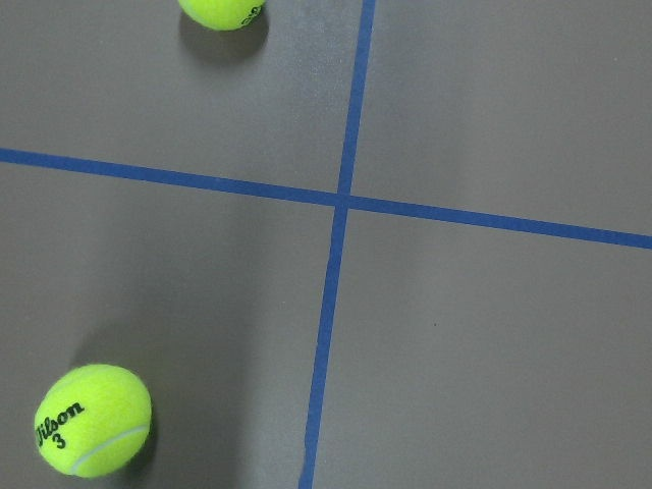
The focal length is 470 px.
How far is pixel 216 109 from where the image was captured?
360 mm

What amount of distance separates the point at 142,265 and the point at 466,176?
0.26 metres

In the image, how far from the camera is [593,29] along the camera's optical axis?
379 millimetres

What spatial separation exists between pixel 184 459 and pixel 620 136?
41.9cm

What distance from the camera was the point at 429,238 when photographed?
362 mm

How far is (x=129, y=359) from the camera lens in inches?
13.61

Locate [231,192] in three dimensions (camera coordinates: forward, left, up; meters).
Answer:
(0.357, 0.072, 0.039)

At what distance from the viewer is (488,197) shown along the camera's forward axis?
0.37 m

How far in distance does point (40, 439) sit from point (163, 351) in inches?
3.60

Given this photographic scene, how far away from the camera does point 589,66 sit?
0.38 meters

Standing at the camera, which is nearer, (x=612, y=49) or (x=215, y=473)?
(x=215, y=473)

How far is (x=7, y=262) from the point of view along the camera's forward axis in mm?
346

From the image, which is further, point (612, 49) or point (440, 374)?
point (612, 49)

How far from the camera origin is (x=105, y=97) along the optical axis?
0.36m

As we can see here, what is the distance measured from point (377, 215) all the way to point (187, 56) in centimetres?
19.0

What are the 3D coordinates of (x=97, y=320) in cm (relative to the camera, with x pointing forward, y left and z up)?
(34.6, 16.9, -5.7)

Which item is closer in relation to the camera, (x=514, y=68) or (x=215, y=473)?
(x=215, y=473)

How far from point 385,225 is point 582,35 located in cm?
22.4

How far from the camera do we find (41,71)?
35.5cm

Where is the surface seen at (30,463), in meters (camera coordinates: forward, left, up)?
(0.338, 0.214, -0.160)
